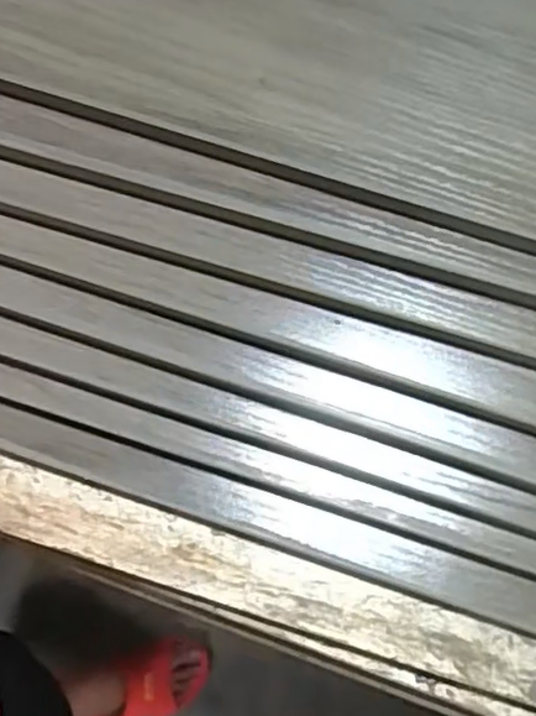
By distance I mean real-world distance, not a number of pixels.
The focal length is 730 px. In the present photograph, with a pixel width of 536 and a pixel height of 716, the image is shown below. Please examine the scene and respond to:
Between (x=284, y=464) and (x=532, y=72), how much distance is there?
0.200m

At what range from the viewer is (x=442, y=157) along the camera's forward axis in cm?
28.7

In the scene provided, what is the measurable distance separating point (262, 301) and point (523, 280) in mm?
107

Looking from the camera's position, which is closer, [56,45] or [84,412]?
[56,45]

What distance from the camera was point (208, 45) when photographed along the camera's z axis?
0.296 m

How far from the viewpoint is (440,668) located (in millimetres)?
337

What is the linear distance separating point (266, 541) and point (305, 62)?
211 mm

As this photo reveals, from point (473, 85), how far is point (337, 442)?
16.2 cm

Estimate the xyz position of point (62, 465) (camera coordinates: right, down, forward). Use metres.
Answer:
(-0.092, 0.046, 0.338)

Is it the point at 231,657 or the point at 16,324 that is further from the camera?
the point at 231,657

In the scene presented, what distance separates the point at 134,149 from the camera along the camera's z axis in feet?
0.968

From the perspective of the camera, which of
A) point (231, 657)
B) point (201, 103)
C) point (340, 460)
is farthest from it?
point (231, 657)

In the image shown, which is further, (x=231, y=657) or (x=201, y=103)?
(x=231, y=657)

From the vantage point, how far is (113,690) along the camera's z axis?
113.0 centimetres

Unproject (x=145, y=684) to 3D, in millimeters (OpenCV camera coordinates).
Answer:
(-178, 463, 1142)

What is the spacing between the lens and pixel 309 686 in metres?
1.206

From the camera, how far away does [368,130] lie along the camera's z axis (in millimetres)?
287

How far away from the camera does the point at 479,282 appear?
0.969 feet

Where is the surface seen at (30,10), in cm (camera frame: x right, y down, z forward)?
(-10.3, -15.0, 29.7)

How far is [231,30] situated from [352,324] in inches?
5.37

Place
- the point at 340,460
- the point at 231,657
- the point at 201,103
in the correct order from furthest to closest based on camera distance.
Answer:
1. the point at 231,657
2. the point at 340,460
3. the point at 201,103

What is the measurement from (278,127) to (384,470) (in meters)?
0.152

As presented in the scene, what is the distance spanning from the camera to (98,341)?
0.319 m
